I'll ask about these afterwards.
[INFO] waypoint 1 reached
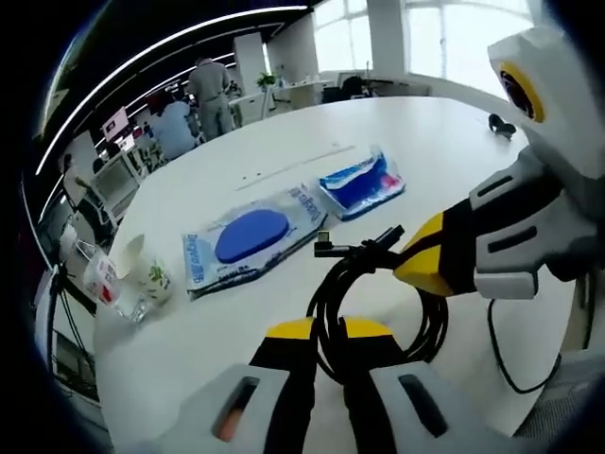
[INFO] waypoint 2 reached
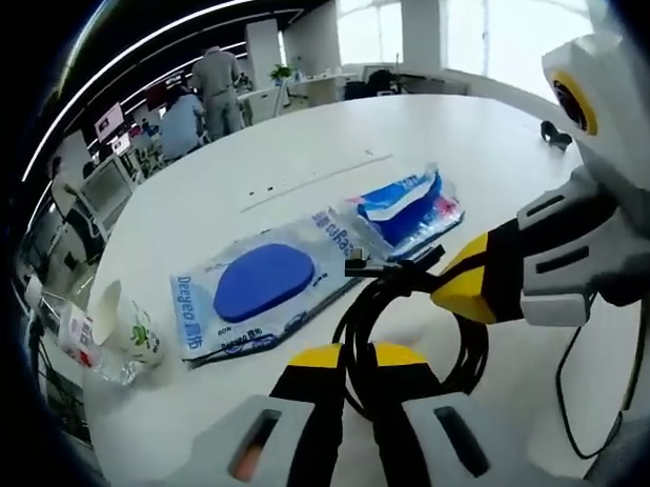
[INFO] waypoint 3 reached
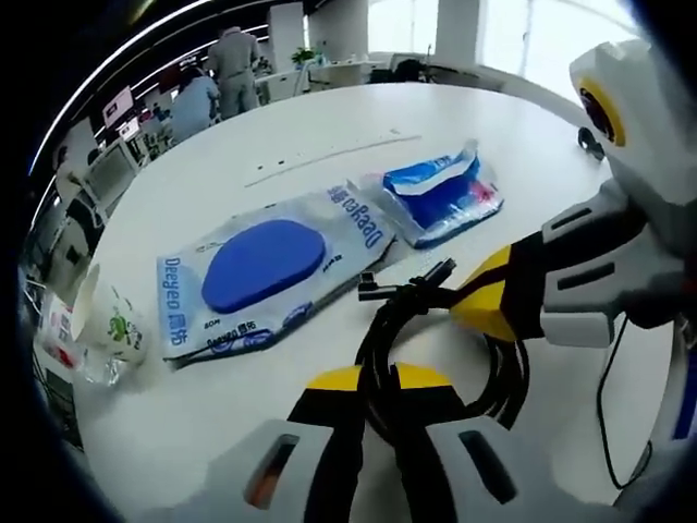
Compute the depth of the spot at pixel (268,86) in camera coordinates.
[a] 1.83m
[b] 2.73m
a
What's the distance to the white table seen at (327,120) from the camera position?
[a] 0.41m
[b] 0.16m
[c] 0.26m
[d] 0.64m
a
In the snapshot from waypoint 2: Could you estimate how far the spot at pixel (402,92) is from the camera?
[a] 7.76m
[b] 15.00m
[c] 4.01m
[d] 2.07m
d
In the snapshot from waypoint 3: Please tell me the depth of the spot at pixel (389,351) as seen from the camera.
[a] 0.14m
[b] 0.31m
a
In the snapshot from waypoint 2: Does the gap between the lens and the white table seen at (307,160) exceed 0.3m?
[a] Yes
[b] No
a
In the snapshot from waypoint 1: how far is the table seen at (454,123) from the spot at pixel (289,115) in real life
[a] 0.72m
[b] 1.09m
a
